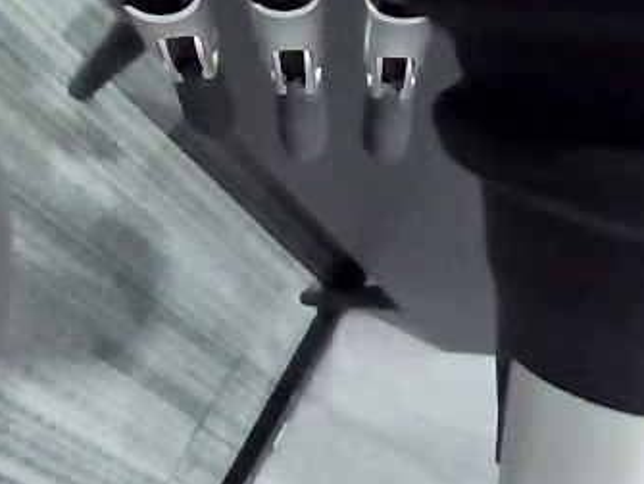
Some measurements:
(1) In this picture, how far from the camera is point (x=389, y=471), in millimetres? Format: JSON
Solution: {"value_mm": 607}
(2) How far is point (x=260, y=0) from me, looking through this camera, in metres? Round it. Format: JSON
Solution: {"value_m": 0.14}
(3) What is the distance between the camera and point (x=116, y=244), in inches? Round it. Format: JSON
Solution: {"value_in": 28}
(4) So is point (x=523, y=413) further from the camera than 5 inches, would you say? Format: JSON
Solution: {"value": false}
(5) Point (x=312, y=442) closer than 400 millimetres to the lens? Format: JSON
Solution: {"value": false}
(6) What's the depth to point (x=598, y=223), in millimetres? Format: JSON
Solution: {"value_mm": 49}
